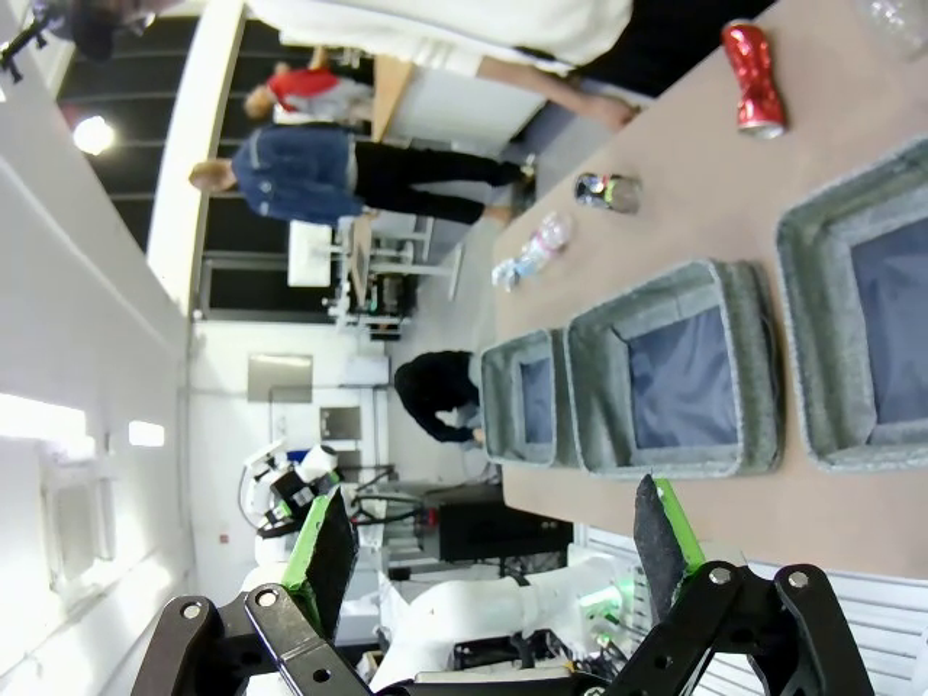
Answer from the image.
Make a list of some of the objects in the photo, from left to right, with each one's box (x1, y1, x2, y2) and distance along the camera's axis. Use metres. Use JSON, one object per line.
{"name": "gray fabric storage bin", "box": [480, 329, 576, 467], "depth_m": 1.038}
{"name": "crushed clear plastic bottle", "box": [492, 212, 573, 291], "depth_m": 0.889}
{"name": "gray fabric storage bin", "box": [566, 261, 782, 478], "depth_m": 0.633}
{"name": "crushed red soda can", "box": [722, 20, 787, 139], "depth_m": 0.435}
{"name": "gray fabric storage bin", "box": [777, 138, 928, 471], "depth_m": 0.381}

